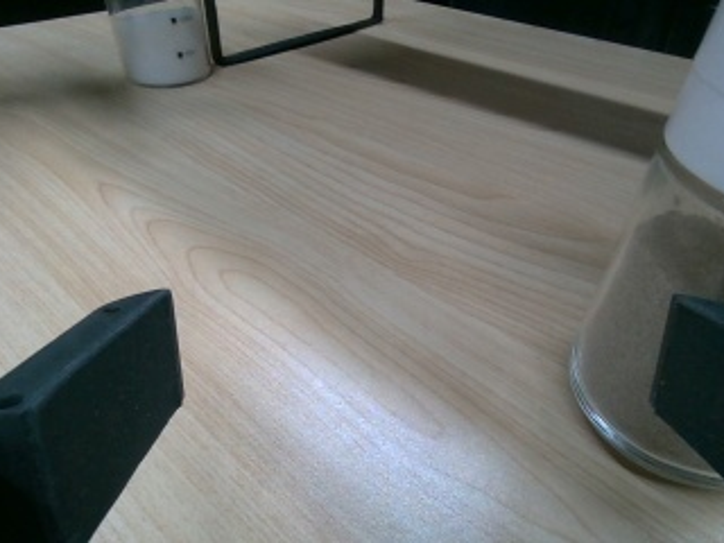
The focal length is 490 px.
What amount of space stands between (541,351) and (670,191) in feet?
0.381

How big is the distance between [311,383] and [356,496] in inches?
2.18

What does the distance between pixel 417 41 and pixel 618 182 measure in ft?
1.232

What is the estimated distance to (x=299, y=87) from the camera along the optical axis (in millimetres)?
502

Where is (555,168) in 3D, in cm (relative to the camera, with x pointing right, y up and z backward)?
(15.3, 8.1, -38.6)

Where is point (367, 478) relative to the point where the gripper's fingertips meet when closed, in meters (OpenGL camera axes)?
(-0.009, -0.073, -0.076)

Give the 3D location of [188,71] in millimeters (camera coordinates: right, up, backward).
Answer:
(-173, 201, -494)

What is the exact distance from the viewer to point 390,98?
0.486 m

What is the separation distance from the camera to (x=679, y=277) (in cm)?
14.6

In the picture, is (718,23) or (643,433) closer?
(718,23)

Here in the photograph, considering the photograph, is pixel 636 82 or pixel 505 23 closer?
pixel 636 82

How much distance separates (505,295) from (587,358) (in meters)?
0.076

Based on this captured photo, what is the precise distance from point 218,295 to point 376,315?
0.085 meters

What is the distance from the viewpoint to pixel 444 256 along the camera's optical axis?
0.296m

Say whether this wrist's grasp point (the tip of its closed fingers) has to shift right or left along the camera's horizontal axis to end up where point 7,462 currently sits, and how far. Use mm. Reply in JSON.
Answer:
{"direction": "left", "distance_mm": 51}

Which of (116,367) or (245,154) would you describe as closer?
(116,367)

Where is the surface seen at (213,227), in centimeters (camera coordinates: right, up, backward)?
(-9.3, 2.8, -31.1)

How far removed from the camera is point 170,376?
9.0cm

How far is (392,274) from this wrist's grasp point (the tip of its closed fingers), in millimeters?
169

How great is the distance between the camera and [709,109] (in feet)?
0.415

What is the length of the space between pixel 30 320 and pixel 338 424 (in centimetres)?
16.5

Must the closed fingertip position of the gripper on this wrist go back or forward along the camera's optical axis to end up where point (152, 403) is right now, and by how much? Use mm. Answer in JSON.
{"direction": "back", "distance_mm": 29}

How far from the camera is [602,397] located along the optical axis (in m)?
0.190

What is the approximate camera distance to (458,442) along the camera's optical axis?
0.659 ft

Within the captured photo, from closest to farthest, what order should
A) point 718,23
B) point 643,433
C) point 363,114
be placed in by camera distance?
1. point 718,23
2. point 643,433
3. point 363,114

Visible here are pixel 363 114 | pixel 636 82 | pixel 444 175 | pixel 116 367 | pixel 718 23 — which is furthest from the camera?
pixel 636 82

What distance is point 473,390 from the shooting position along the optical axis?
0.221m
